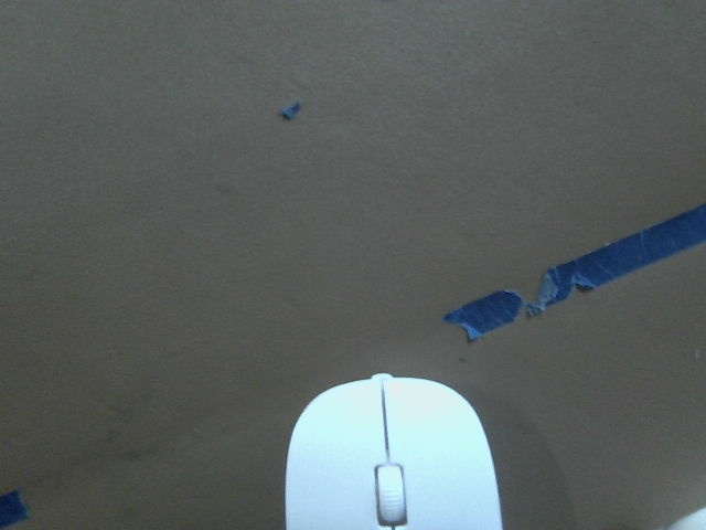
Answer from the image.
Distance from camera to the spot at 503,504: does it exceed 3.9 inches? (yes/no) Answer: Yes.
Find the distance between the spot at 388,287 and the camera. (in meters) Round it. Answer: 0.15 meters.
